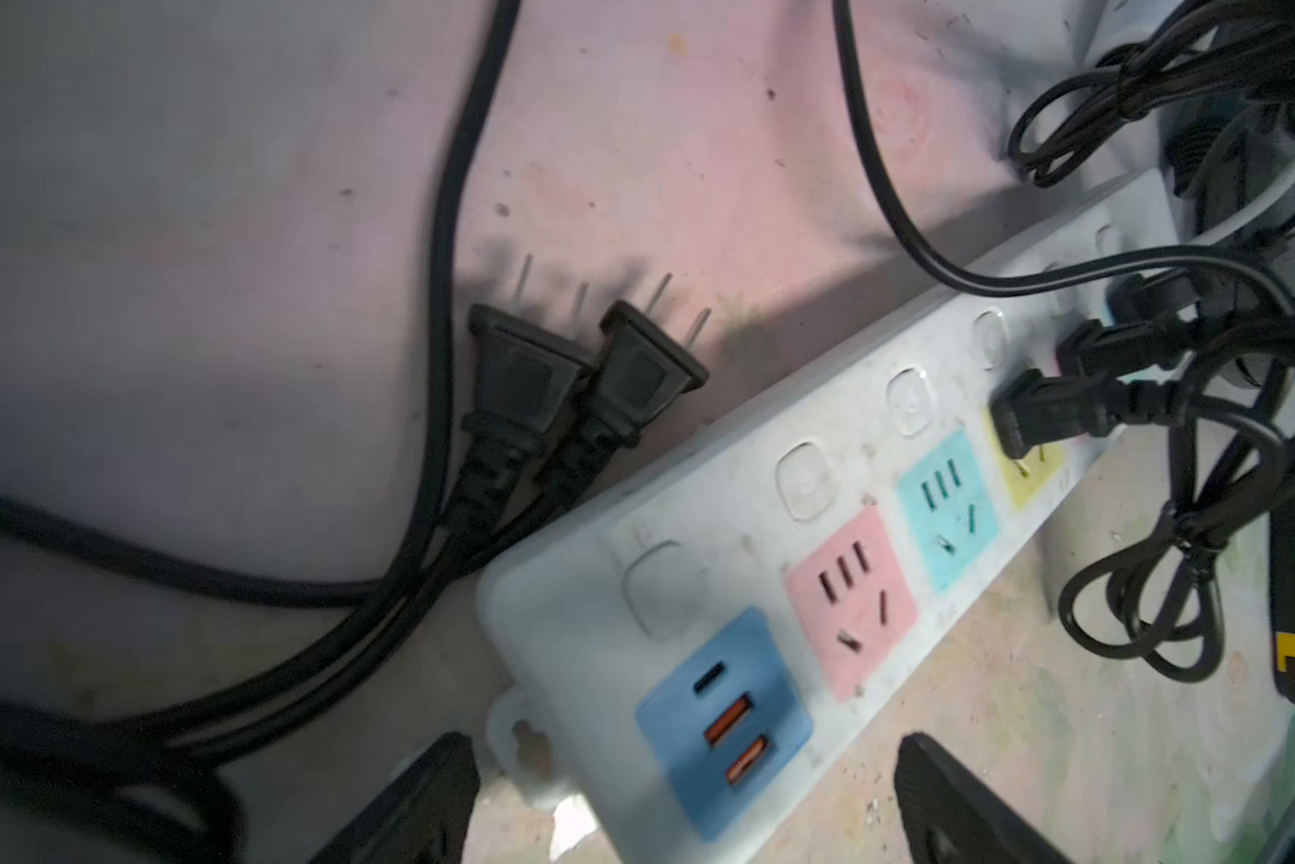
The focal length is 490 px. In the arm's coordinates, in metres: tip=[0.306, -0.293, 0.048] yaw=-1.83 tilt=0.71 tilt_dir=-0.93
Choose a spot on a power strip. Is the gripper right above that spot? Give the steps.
Power strip: at (712, 622)
Where the gripper would land: (684, 733)
Error right in the image ~ 0.007 m
Error up in the image ~ 0.019 m
Image right, in the arm's axes = (cos(yaw), sin(yaw)) = (cos(-1.83), sin(-1.83)) = (-0.256, -0.967)
Image up, in the arm's axes = (-sin(yaw), cos(yaw)) = (0.967, -0.256)
Move = error right * image right + error up * image up = 0.007 * (-0.256, -0.967) + 0.019 * (0.967, -0.256) = (0.017, -0.012) m
Goal = tip + move = (0.306, -0.293) + (0.017, -0.012) = (0.323, -0.305) m
Length of the move = sqrt(0.017**2 + (-0.012)**2) = 0.021 m
Lined up (within 0.02 m)? 0.021 >= 0.02, so no
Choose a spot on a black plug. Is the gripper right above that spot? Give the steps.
Black plug: at (648, 368)
Where the gripper would land: (684, 733)
Error right in the image ~ 0.001 m
Error up in the image ~ 0.072 m
Image right, in the arm's axes = (cos(yaw), sin(yaw)) = (cos(-1.83), sin(-1.83)) = (-0.256, -0.967)
Image up, in the arm's axes = (-sin(yaw), cos(yaw)) = (0.967, -0.256)
Move = error right * image right + error up * image up = 0.001 * (-0.256, -0.967) + 0.072 * (0.967, -0.256) = (0.069, -0.019) m
Goal = tip + move = (0.306, -0.293) + (0.069, -0.019) = (0.375, -0.312) m
Length of the move = sqrt(0.069**2 + (-0.019)**2) = 0.072 m
Lined up (within 0.02 m)? 0.072 >= 0.02, so no
